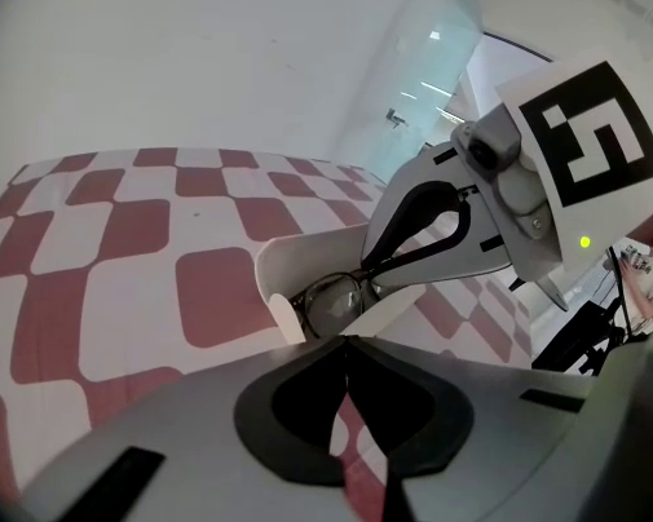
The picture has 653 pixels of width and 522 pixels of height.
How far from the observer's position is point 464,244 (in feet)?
0.342

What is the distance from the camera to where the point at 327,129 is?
39.62 inches

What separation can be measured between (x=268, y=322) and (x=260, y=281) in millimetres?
32

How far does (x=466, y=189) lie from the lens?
0.328 feet

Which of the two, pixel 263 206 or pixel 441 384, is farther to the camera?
pixel 263 206

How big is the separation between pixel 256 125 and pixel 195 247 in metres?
0.889

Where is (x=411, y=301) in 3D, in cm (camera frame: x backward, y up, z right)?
(-19.4, -4.4, 8.9)

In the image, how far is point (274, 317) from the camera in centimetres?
14.1

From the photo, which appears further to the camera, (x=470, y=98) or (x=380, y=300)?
(x=470, y=98)

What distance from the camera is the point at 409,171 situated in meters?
0.123

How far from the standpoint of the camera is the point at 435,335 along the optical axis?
184 millimetres

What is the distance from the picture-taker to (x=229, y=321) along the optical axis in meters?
0.129

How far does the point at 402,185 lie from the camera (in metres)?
0.127

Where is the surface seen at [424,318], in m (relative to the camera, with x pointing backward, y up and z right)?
(-0.197, -0.065, 0.106)

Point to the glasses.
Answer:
[330, 301]

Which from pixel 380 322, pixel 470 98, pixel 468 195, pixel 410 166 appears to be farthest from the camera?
pixel 470 98

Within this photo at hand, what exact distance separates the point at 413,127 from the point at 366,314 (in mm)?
1848

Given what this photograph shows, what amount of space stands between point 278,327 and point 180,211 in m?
0.159
